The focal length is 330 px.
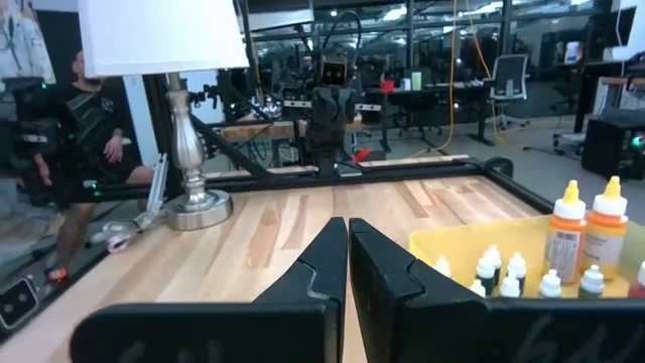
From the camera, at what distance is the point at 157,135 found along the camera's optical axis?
71.6 cm

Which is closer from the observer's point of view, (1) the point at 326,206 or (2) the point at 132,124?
(1) the point at 326,206

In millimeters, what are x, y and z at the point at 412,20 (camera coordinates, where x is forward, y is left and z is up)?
(4317, -1227, 2097)

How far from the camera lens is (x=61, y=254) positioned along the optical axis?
2.094 meters

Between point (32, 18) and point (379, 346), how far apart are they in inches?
141.80

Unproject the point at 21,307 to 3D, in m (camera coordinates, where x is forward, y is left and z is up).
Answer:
(0.376, 0.345, -0.148)

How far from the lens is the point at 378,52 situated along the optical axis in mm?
4449

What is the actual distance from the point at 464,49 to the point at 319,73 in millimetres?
4592

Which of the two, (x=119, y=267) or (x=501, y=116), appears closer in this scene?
(x=119, y=267)

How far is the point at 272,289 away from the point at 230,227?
1.848 ft

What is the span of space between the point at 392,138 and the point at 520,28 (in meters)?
2.250

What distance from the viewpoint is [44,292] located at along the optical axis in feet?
1.447

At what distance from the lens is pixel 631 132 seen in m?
2.791

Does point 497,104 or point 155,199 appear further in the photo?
point 497,104

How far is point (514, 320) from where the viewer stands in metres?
0.035

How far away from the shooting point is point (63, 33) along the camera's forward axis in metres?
2.756

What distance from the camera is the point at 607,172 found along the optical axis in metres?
2.979
